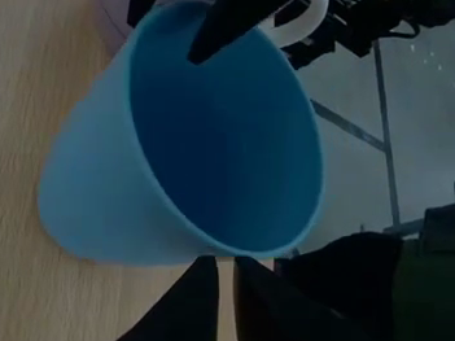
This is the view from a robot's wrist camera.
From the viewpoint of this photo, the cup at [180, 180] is 0.191 meters away.
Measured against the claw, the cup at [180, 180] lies left.
